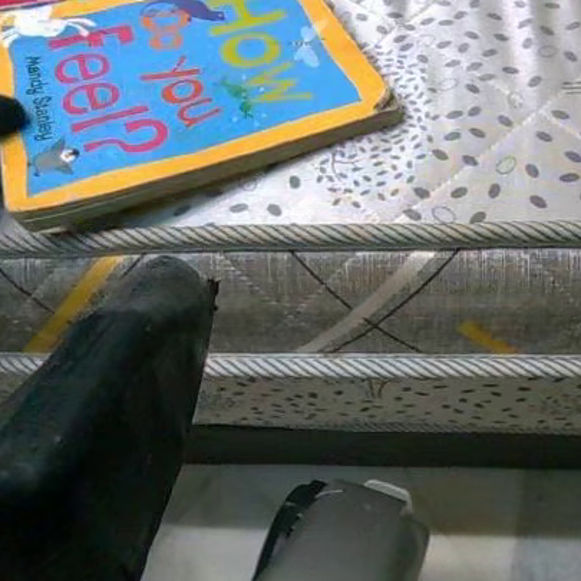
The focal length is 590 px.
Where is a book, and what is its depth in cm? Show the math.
Pixel: (180, 68)
Opposite edges: (31, 120), (366, 56)
Size in the image = √((366 − 31)² + (120 − 56)²) = 341 px
Actual size ≈ 17.5 cm
Depth = focal length × actual size / size in the image = 590 × 17.5 / 341 = 30.3 cm
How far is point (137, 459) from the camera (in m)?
0.069
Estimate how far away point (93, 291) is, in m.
0.273
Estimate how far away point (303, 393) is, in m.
0.311
